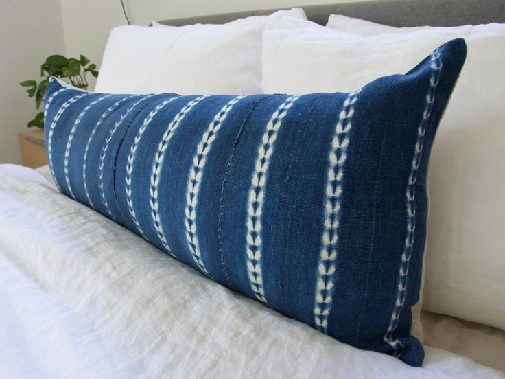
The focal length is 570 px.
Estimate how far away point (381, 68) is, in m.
1.110
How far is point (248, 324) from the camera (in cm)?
95.8
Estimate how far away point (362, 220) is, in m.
0.883
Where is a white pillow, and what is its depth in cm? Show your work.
Location: (186, 58)
Edges: (101, 68), (303, 16)
Span in the image = sqrt((303 - 101)^2 + (68 - 16)^2) = 209 px
Real span: about 58.8 cm
Distance = focal length * real span / span in the image = 570 * 58.8 / 209 = 160.4 cm
